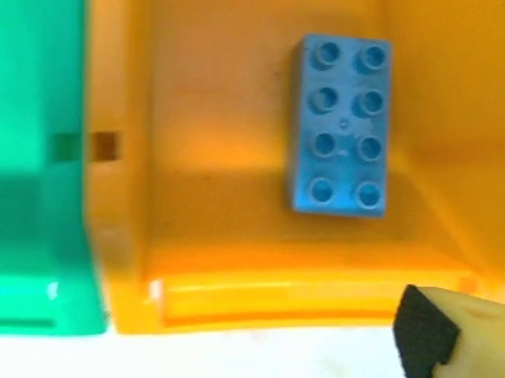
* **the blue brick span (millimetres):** 62
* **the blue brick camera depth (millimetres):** 173
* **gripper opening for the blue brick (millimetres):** 33
